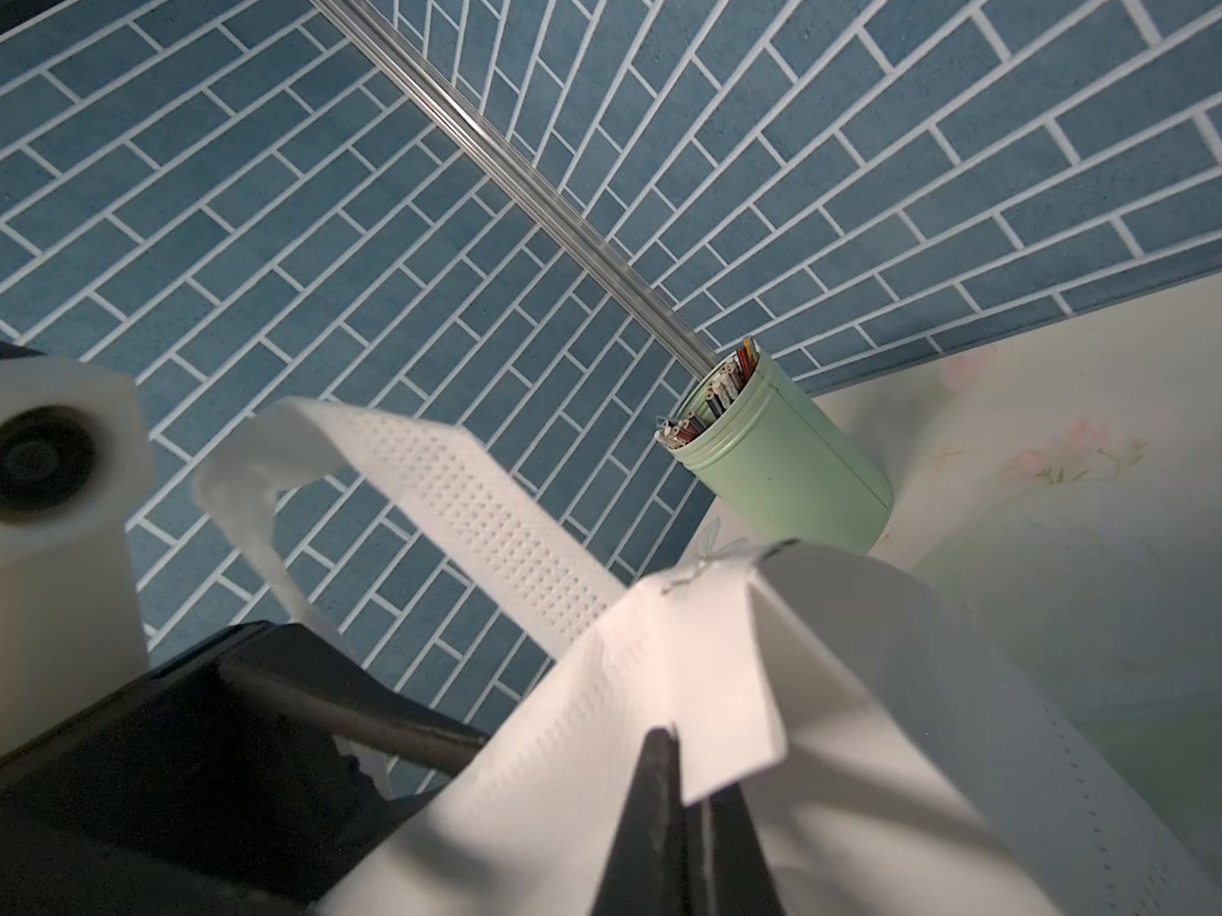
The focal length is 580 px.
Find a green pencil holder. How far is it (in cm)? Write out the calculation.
Position in the image: (777, 460)
Opposite edges: (726, 410), (870, 546)
Size in pixels = √((870 - 726)² + (546 - 410)²) = 198 px
Actual size ≈ 15.7 cm
Depth = focal length × actual size / size in pixels = 580 × 15.7 / 198 = 46.0 cm
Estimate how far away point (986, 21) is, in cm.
36.5
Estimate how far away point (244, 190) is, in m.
0.627
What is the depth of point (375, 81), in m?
0.707
